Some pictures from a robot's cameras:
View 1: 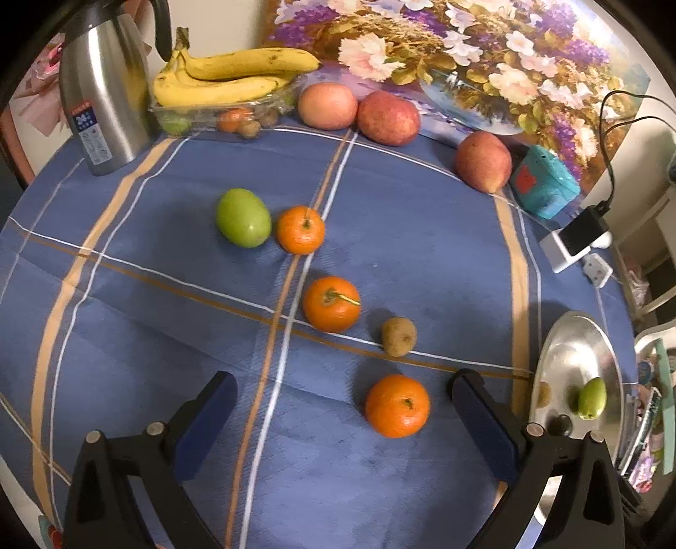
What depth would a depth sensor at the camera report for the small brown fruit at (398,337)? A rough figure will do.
approximately 16 cm

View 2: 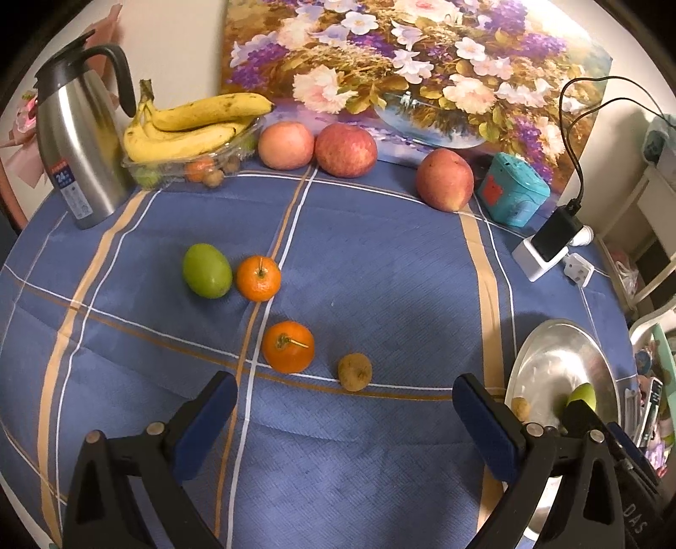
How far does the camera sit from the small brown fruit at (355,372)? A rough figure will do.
approximately 17 cm

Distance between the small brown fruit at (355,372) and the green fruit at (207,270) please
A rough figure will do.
approximately 14 cm

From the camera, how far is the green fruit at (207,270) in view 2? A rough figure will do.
approximately 18 cm

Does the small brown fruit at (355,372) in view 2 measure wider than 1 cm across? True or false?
true

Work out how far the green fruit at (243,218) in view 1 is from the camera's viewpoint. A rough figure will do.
approximately 17 cm

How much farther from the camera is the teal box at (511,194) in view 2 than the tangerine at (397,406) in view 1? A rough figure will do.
14 cm

